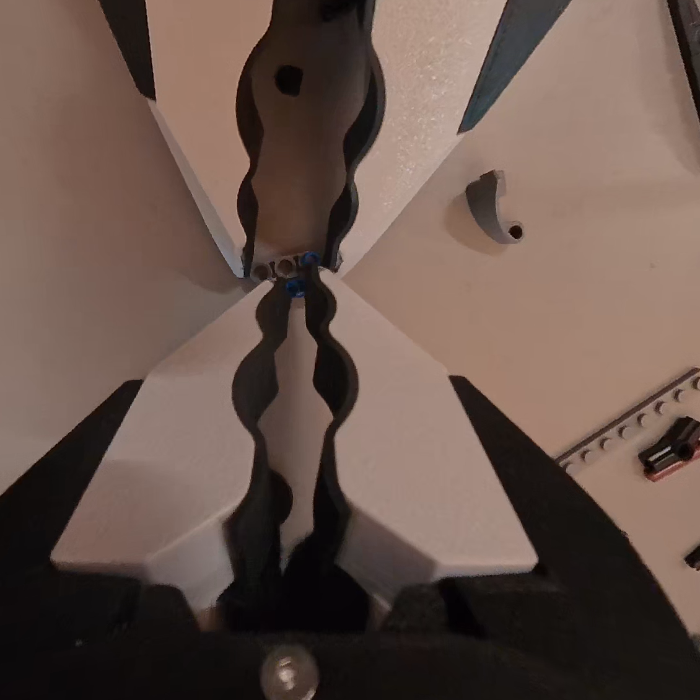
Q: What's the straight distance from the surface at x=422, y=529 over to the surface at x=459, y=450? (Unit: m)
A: around 0.017 m
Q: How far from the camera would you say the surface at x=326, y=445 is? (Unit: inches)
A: around 3.2 in
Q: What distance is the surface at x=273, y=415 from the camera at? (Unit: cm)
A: around 17.5 cm
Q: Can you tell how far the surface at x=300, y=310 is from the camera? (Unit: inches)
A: around 6.7 in
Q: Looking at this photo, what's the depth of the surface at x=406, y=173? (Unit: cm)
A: around 12.5 cm
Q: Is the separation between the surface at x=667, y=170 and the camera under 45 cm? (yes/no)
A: yes
